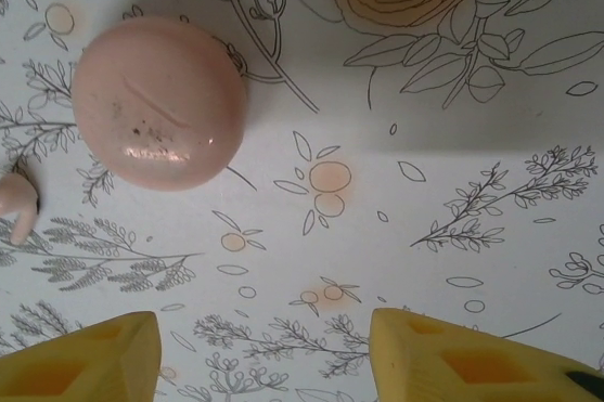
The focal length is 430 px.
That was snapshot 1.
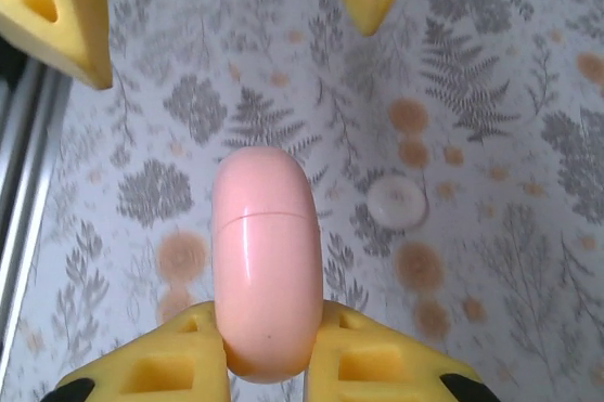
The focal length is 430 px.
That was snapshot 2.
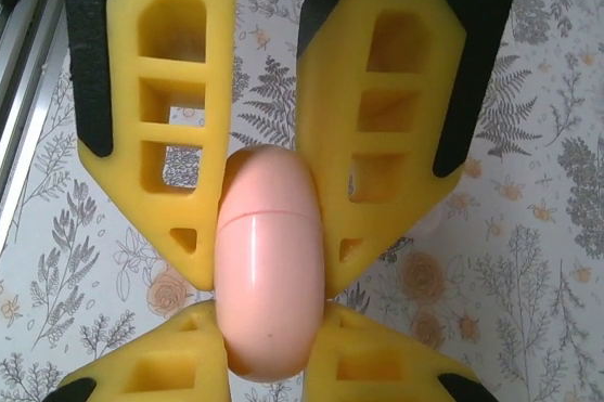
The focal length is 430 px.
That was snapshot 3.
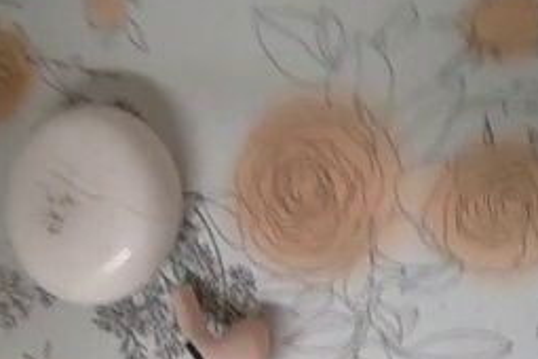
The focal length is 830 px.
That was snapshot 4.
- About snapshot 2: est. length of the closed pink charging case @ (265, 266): 43 millimetres.
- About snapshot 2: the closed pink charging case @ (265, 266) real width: 19 millimetres.
